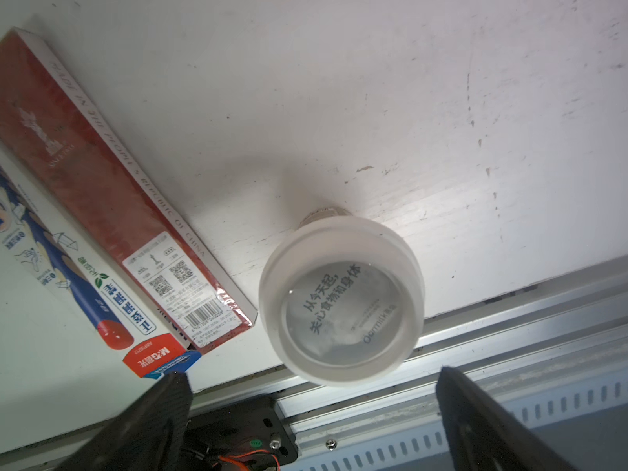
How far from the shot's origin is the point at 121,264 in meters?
0.164

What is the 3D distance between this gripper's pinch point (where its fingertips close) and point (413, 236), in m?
0.116

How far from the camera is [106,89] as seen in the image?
146 mm

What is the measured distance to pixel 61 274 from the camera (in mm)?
164

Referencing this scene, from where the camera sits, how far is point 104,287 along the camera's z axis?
0.168 meters

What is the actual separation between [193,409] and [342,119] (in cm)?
24.7

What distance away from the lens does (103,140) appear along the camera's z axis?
14.1cm

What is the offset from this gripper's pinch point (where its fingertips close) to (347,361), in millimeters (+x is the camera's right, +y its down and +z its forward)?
(15, 6, 29)

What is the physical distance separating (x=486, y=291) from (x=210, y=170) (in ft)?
0.678

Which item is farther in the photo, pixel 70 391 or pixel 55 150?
pixel 70 391

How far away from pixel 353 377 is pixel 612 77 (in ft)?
0.690

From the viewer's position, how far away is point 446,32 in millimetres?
139

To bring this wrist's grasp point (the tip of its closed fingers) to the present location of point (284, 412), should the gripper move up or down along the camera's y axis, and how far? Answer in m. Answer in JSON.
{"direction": "down", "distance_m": 0.094}

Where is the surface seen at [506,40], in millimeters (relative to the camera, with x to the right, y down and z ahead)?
(104, -98, 140)

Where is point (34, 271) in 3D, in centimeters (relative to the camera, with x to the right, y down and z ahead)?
(-17.4, 2.1, 16.5)

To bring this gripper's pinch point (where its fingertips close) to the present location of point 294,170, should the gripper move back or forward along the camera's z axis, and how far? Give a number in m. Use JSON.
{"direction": "forward", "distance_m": 0.066}

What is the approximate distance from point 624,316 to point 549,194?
125 millimetres

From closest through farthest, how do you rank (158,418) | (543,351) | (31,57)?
(158,418) → (31,57) → (543,351)

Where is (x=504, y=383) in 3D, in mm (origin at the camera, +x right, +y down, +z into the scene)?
(159, 115, 221)

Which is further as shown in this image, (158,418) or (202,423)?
(202,423)

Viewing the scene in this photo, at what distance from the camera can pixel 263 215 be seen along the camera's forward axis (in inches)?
6.77

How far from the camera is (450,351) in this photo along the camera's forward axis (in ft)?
0.691

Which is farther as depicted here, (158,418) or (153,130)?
(153,130)

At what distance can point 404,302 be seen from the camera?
0.108 meters

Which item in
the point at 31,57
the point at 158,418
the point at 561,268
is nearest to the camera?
the point at 158,418

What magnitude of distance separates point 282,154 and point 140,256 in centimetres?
10.5

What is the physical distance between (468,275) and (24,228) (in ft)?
0.929
